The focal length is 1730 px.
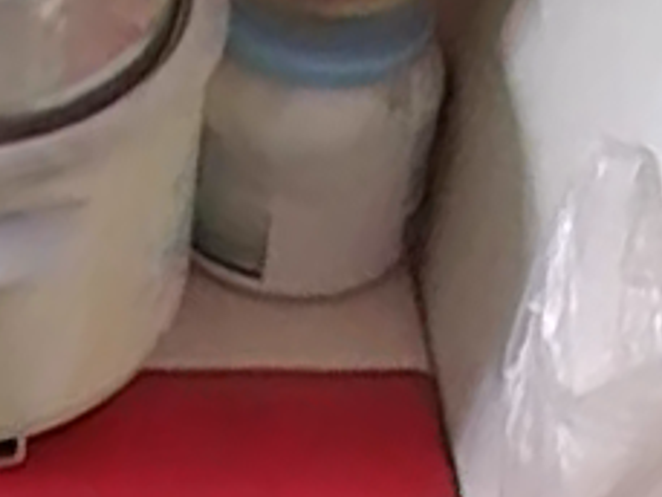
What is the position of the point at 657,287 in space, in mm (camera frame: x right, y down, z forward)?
(109, 13, 581)

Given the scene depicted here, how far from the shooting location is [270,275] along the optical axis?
2.716 ft

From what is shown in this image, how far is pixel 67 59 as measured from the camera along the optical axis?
0.745 meters

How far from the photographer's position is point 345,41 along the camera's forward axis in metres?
0.741

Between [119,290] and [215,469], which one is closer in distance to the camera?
[119,290]

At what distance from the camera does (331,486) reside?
817 mm

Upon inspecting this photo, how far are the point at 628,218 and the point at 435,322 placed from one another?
9.97 inches

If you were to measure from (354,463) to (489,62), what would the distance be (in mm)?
202

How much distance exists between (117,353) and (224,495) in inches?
4.45

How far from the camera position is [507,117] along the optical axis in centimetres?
73.3

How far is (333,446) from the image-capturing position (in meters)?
0.823

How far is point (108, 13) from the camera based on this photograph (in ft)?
2.392

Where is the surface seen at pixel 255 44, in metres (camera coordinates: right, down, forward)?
(-0.033, -0.090, 0.761)

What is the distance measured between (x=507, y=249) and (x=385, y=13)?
11.3 cm

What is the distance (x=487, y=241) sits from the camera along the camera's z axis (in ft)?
2.497

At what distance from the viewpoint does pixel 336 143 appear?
0.772 metres

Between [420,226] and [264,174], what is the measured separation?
9.2cm

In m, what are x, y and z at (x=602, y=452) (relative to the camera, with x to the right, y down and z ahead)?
(0.083, 0.062, 0.533)

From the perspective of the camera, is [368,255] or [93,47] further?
[368,255]

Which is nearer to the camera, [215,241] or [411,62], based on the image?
[411,62]

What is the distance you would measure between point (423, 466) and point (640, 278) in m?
0.243
